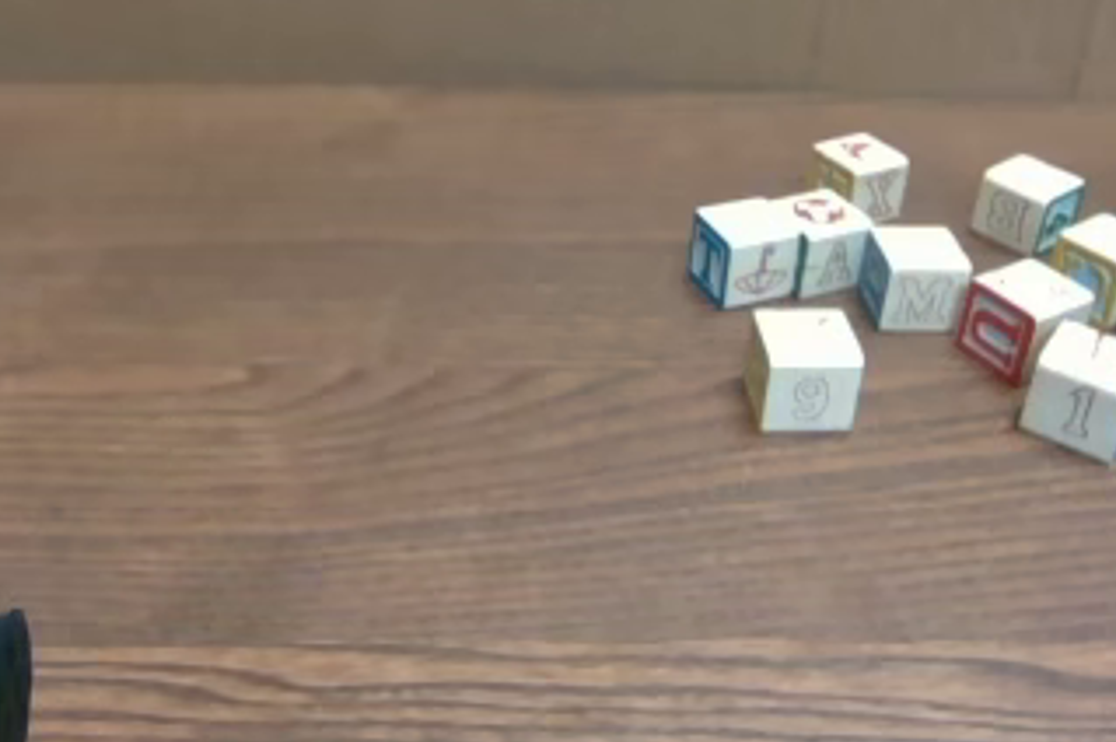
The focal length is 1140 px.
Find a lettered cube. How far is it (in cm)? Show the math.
Position in the image: (1023, 295)
Edges: (973, 356), (1054, 274)
Apparent size = √((1054 - 973)² + (356 - 274)²) = 115 px
Actual size ≈ 4.0 cm
Depth = focal length × actual size / apparent size = 1140 × 4.0 / 115 = 39.7 cm
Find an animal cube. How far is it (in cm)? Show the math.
Position in the image: (806, 358)
Edges: (804, 309), (804, 428)
Apparent size = 428 - 309 = 119 px
Actual size ≈ 3.9 cm
Depth = focal length × actual size / apparent size = 1140 × 3.9 / 119 = 37.4 cm
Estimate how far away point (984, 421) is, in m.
0.381
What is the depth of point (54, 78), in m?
0.617
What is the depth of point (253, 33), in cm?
60.6
